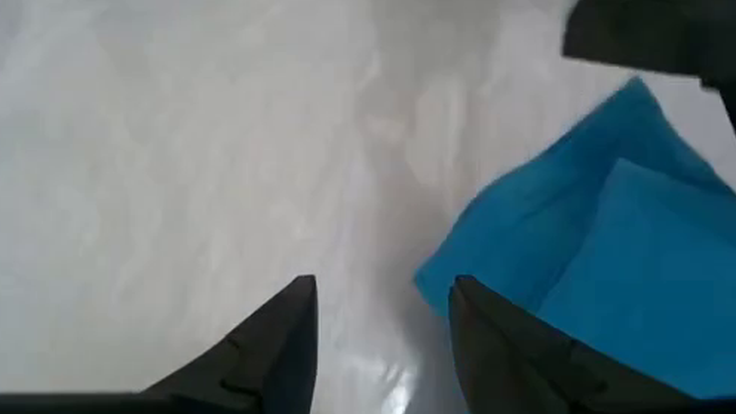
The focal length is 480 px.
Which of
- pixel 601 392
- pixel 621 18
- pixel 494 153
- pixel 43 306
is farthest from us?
pixel 494 153

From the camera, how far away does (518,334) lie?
0.077 meters

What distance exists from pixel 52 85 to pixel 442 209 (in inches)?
8.57

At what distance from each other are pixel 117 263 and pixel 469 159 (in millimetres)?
193

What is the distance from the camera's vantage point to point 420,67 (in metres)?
0.300

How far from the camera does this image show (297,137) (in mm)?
262

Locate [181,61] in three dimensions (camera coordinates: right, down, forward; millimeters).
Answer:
(-105, -82, 266)

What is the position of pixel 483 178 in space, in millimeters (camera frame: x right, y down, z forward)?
(64, -16, 278)

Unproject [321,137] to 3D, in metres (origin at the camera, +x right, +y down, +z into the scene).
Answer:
(-0.026, -0.038, 0.266)

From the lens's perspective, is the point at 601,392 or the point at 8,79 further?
the point at 8,79

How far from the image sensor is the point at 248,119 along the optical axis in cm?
26.0

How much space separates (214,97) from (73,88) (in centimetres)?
7.3

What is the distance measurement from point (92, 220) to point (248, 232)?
0.242 ft

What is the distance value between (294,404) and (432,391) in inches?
6.43

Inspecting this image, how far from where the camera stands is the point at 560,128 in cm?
30.4

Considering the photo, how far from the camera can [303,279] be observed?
10.2cm

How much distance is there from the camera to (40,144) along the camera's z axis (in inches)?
9.01

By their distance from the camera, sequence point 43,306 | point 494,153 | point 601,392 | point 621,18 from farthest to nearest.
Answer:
point 494,153 > point 43,306 > point 621,18 > point 601,392

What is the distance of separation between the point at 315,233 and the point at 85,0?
0.192m

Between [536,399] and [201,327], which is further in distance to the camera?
[201,327]

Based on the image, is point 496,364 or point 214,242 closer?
point 496,364

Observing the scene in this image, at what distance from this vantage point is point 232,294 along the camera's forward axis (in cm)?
22.1

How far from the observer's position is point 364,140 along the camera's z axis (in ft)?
0.888
